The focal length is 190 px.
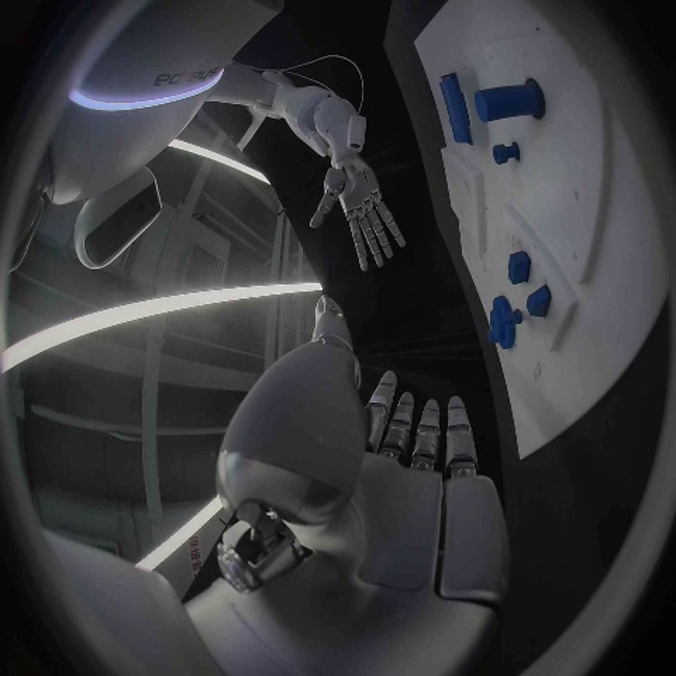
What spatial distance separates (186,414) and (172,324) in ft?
2.792

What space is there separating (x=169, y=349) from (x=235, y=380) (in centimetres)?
93.1

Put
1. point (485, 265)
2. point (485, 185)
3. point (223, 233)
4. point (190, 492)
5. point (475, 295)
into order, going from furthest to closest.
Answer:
1. point (223, 233)
2. point (190, 492)
3. point (475, 295)
4. point (485, 265)
5. point (485, 185)

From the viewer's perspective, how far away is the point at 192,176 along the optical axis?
5.474 ft

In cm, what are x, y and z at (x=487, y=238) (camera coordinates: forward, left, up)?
(20.6, -20.8, 11.2)

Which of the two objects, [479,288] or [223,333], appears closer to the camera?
[479,288]

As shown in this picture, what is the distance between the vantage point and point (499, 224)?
0.161 metres

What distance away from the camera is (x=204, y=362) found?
201.8 centimetres

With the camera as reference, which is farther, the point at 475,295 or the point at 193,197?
the point at 193,197

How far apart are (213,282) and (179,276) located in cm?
48.5

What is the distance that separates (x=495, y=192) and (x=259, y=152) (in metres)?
1.534

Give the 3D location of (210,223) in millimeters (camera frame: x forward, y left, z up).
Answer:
(2117, 1835, 1299)

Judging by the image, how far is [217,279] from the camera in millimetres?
2219

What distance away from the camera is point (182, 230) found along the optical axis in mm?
1667

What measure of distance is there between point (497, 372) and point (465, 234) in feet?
0.732

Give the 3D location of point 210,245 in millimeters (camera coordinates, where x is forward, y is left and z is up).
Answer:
(2104, 1767, 1006)

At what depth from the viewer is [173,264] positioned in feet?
5.340

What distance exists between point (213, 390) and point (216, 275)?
123.5cm

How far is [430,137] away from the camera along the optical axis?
332 mm

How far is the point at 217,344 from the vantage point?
2.198 m

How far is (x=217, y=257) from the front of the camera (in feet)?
7.259

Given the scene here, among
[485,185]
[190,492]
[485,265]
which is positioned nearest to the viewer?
[485,185]

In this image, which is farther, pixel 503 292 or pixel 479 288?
pixel 479 288
